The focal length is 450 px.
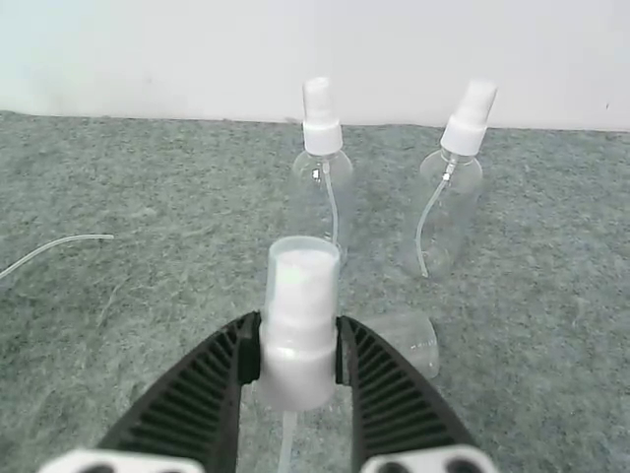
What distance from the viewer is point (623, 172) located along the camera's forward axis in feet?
1.182

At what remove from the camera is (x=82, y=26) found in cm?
38.0

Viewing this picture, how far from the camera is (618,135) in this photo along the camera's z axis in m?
0.389

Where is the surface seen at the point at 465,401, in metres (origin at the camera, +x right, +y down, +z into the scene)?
(0.086, 0.093, 0.249)

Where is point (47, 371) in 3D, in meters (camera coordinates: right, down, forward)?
(-0.157, 0.082, 0.266)

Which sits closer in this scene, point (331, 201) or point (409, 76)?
point (331, 201)

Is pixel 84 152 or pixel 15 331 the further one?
pixel 84 152

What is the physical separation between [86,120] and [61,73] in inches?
1.79

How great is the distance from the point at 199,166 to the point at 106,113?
0.445 feet

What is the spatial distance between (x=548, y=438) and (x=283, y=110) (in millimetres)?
334

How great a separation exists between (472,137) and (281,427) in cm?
18.3

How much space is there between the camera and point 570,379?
0.254 m

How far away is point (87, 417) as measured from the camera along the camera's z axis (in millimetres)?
250

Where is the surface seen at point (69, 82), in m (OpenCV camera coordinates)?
(-0.227, -0.142, 0.419)

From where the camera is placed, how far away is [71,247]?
0.323m

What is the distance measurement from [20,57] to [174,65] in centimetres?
14.2

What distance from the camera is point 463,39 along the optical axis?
368 millimetres

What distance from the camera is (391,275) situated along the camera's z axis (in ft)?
0.991

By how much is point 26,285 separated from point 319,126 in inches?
9.27

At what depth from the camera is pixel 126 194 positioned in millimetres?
359
